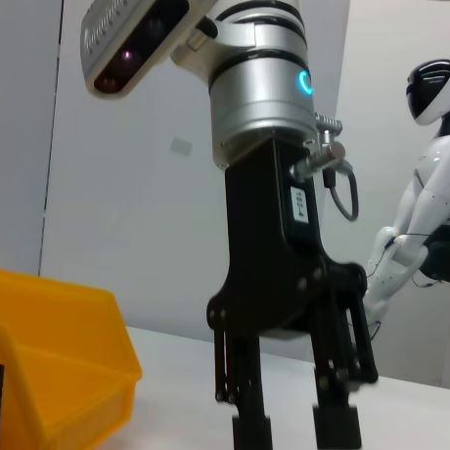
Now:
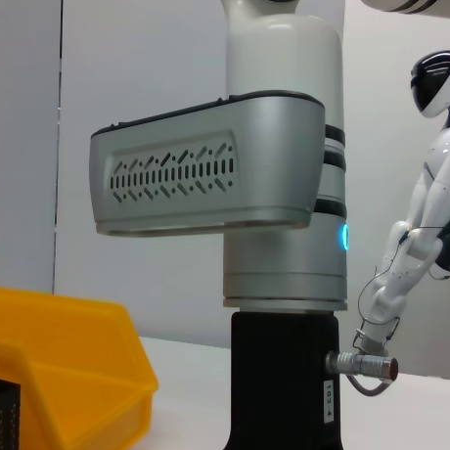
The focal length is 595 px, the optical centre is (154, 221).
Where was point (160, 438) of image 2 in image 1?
[140, 428]
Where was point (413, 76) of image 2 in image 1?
[409, 83]
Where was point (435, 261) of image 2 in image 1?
[419, 268]
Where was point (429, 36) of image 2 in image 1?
[428, 44]
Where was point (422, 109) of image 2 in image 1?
[416, 116]
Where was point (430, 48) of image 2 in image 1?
[430, 57]
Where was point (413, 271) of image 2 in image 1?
[396, 276]
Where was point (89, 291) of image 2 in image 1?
[75, 277]
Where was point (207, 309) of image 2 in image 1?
[193, 302]
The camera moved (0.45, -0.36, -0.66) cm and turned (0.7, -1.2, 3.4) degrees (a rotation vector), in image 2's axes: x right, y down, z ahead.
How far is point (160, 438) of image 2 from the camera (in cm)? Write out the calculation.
In image 1: (140, 428)
Lens distortion: small
Corrected for the turn = (140, 428) rotated by (-0.7, 1.2, -3.4) degrees = (165, 436)
Parallax in x = 165 - 160 = 5 px, too small to triangulate
Estimated depth ≈ 52.9 cm
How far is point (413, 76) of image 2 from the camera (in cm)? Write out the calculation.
In image 1: (409, 83)
Lens distortion: small
Corrected for the turn = (409, 83) rotated by (-0.7, 1.2, -3.4) degrees = (415, 74)
Parallax in x = 415 - 413 = 2 px, too small to triangulate
Estimated depth ≈ 198.6 cm
